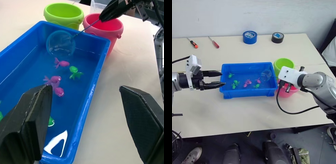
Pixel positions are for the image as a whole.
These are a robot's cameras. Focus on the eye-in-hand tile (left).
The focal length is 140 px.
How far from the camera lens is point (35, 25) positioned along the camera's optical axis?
1.145 ft

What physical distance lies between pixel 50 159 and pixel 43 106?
108 millimetres

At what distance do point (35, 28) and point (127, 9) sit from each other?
230 mm

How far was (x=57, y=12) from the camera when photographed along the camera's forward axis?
0.443 metres

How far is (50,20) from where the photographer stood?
14.79 inches

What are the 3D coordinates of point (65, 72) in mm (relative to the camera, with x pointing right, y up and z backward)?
(-41, 25, -336)

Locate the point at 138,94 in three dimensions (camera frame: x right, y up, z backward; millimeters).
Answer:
(31, -7, -74)

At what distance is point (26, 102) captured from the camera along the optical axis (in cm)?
6.5

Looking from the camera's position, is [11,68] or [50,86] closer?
[50,86]

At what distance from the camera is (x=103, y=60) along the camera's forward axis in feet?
0.910

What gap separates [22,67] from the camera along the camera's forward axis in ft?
1.057

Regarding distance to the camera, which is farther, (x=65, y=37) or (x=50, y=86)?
(x=65, y=37)

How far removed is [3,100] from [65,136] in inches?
5.41

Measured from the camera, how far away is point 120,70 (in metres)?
0.402

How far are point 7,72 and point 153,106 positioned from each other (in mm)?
293

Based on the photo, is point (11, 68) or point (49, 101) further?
point (11, 68)

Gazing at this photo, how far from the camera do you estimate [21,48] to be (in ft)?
1.004
